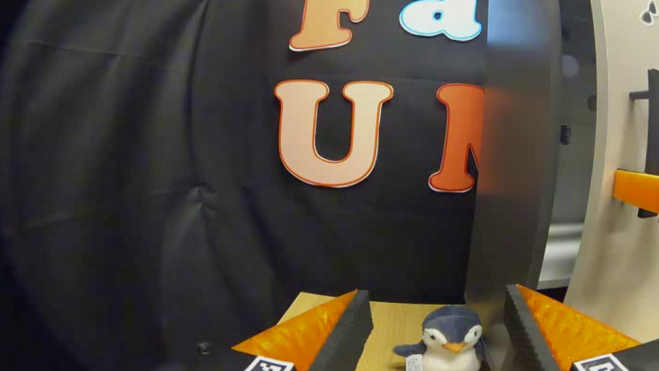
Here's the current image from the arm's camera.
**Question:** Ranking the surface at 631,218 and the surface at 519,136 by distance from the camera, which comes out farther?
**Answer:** The surface at 519,136.

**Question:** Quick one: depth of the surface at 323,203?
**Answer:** Around 81.2 centimeters.

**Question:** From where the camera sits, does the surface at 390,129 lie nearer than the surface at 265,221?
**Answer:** Yes.

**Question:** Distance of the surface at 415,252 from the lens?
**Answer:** Around 76.5 centimeters.

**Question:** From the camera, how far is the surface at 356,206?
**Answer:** Around 78.5 centimeters.

